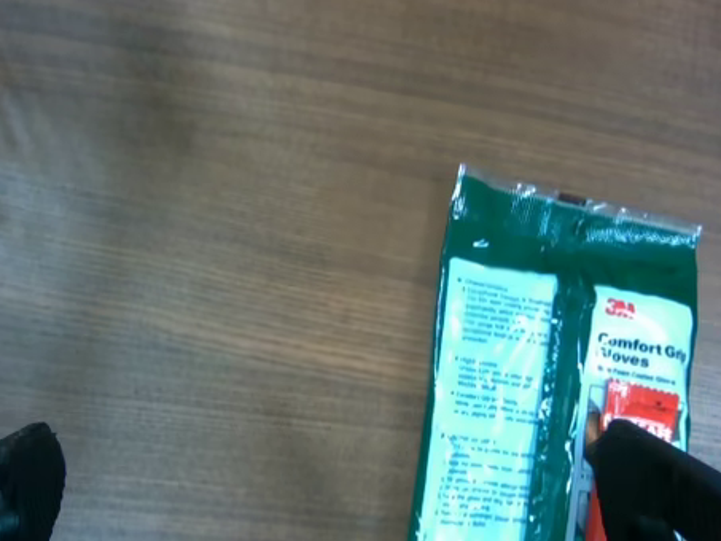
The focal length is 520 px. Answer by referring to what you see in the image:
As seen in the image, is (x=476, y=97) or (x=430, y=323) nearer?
(x=430, y=323)

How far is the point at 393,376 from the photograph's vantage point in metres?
0.235

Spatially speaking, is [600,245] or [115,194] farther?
[600,245]

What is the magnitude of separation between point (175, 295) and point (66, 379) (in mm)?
57

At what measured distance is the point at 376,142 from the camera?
0.820 feet

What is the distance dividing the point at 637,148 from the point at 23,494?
29.7 cm

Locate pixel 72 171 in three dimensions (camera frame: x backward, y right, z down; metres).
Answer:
(-0.221, -0.128, -0.044)

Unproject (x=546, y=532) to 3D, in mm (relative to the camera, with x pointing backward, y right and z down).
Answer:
(-227, 80, 114)

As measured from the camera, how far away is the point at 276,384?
225 millimetres

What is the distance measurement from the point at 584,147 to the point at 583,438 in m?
0.144

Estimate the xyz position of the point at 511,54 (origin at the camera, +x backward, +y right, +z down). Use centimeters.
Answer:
(-27.0, 7.8, -11.2)

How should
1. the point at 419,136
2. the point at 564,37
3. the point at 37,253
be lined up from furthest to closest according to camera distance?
the point at 564,37
the point at 419,136
the point at 37,253

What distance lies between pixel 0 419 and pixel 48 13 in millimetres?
182

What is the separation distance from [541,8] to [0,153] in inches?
10.85

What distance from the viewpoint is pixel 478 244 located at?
24.5 cm

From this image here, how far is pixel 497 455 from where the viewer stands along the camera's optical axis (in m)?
0.228

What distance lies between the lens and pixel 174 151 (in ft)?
0.758

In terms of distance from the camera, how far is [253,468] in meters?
0.219

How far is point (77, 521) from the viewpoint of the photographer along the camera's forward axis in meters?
0.203

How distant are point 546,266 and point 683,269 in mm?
77

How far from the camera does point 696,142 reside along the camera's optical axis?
28.4 cm

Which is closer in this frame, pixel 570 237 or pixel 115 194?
pixel 115 194

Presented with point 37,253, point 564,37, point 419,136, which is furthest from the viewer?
point 564,37
